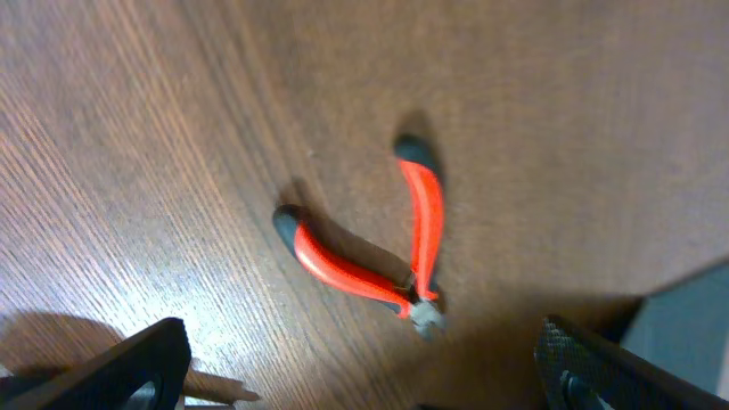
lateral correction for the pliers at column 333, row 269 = Left
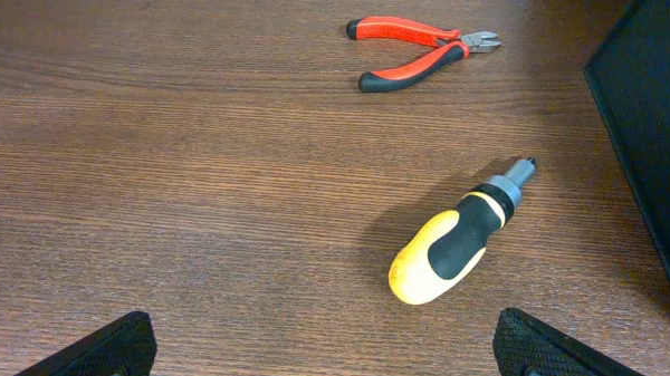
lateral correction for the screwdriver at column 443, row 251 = Right
